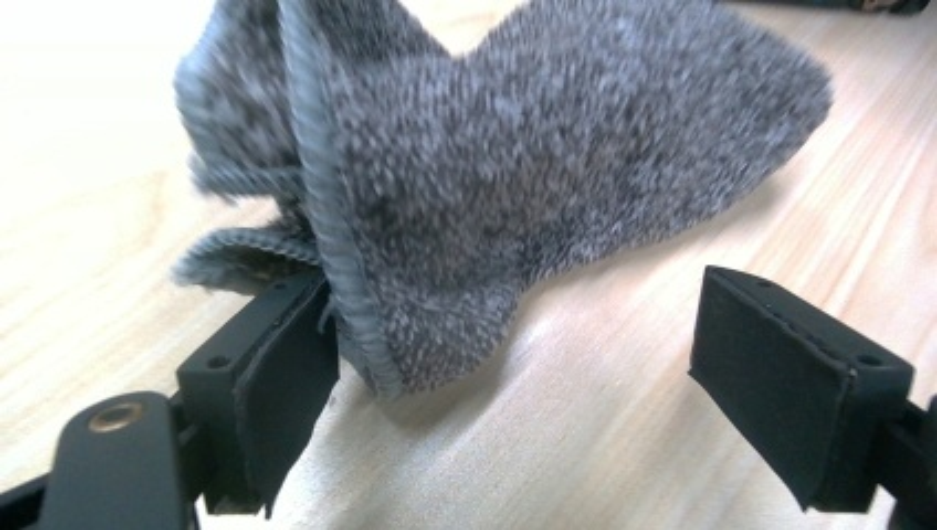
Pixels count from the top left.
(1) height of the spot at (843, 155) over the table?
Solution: Its height is 0.0 centimetres.
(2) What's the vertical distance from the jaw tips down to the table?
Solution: I'd estimate 1.8 centimetres.
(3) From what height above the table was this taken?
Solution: The camera is at 12.1 centimetres.
